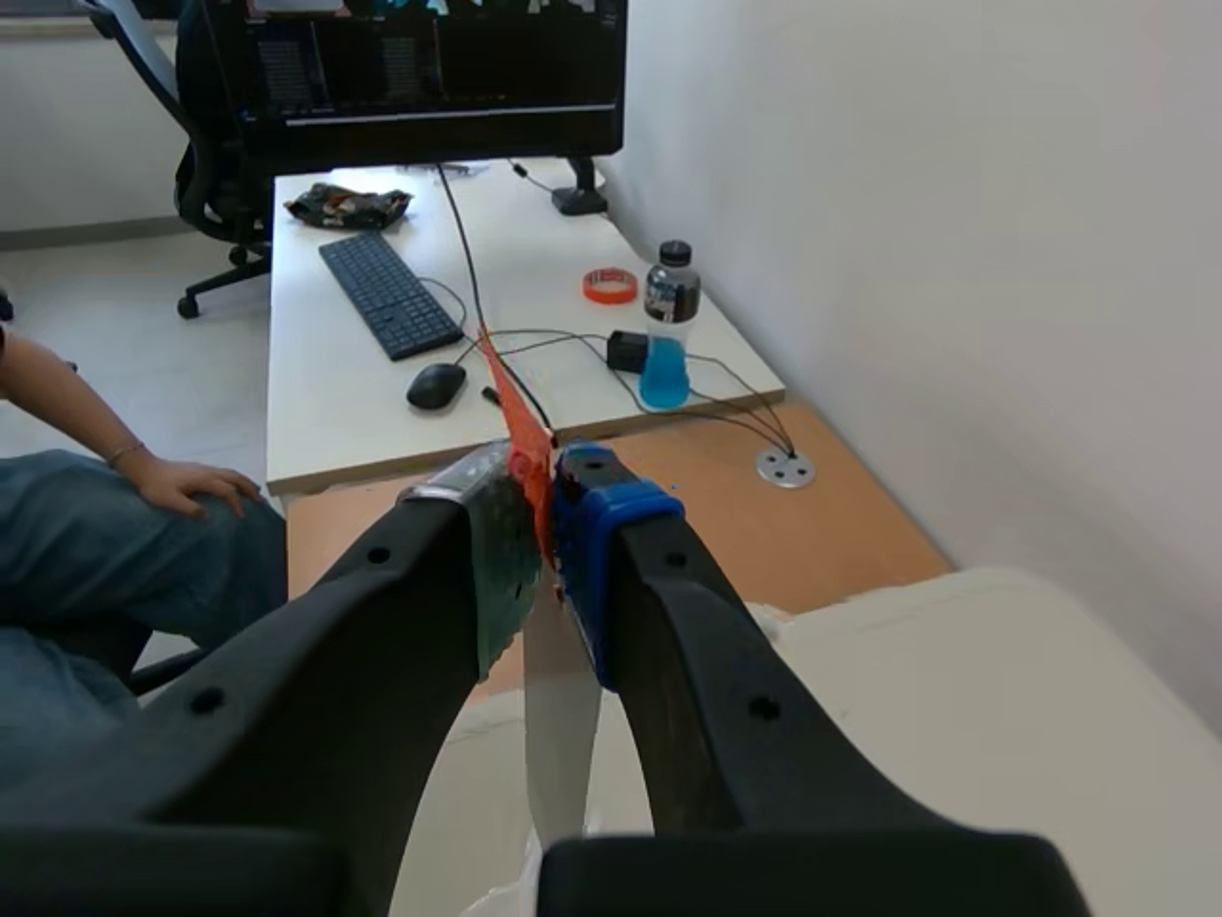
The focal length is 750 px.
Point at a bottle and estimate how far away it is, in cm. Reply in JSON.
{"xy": [673, 287], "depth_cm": 89.0}
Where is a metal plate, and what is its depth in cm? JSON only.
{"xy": [778, 469], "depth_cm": 93.3}
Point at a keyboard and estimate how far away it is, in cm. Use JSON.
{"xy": [409, 323], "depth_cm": 112.0}
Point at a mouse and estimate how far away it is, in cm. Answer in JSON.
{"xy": [440, 383], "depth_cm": 99.3}
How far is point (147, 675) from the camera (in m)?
1.302
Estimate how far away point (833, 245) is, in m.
0.920
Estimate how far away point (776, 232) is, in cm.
103.3
